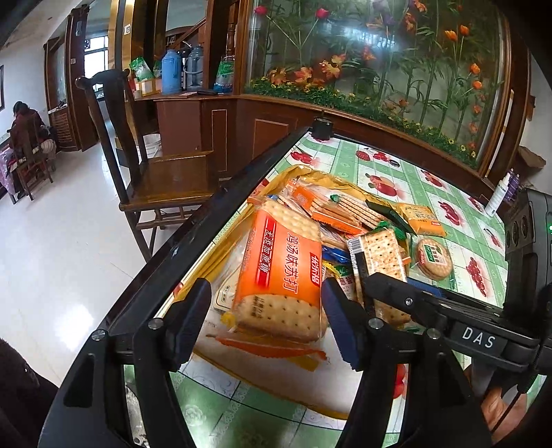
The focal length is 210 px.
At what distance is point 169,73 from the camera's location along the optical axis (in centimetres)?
110.3

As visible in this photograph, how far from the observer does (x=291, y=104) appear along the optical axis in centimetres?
112.5

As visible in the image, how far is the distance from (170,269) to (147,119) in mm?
1947

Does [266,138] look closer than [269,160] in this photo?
No

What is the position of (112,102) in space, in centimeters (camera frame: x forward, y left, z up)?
(55.1, 58.0, 46.8)

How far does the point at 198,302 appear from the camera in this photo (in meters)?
0.094

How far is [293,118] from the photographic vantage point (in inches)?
46.83

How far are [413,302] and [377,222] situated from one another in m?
0.129

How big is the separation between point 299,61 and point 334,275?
51.92 inches

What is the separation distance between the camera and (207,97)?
45.00 inches

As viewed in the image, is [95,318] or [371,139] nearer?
[95,318]

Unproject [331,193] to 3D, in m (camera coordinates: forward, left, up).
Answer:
(0.322, -0.103, 0.051)

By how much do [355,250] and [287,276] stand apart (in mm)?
79

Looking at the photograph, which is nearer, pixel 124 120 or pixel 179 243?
pixel 179 243

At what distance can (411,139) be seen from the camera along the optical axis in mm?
982

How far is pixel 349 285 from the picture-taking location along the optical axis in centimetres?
17.8

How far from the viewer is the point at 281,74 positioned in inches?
42.69

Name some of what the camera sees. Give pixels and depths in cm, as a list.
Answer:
- orange cracker pack (281,272): 12.7 cm
